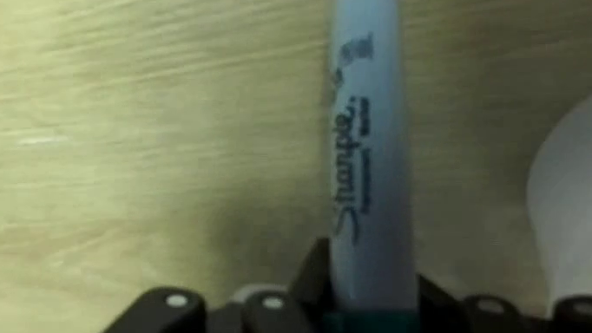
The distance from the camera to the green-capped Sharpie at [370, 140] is 14.6 centimeters.
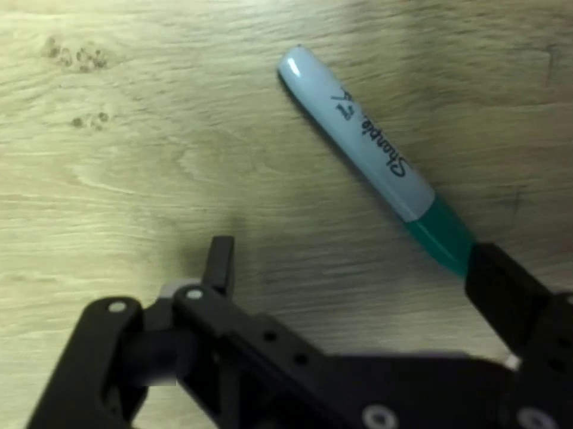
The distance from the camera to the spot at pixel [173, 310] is 11.1 centimeters.
